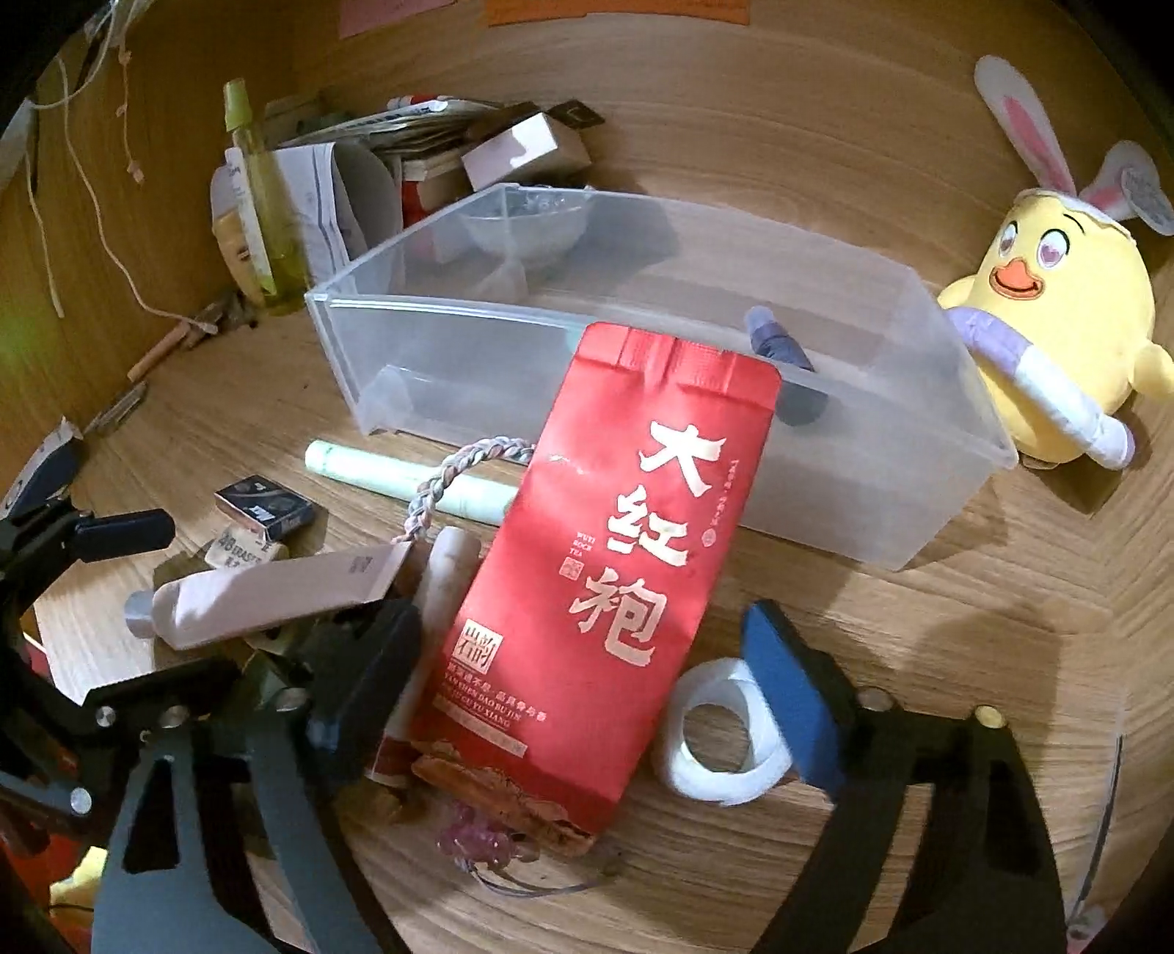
Does the red tea packet at (560, 660) fit in 3 centimeters of space side to side? Return a boolean. false
For the green bottle at (263, 200) and the red tea packet at (560, 660), whose distance to the camera is larger? Use a full sentence. Looking at the green bottle at (263, 200) and the red tea packet at (560, 660), the one further back is the green bottle.
Roughly how far is the red tea packet at (560, 660) from the green bottle at (263, 200) in the actual scene in cm? Use a full sentence. Taking depth into account, the red tea packet at (560, 660) and the green bottle at (263, 200) are 37.7 centimeters apart.
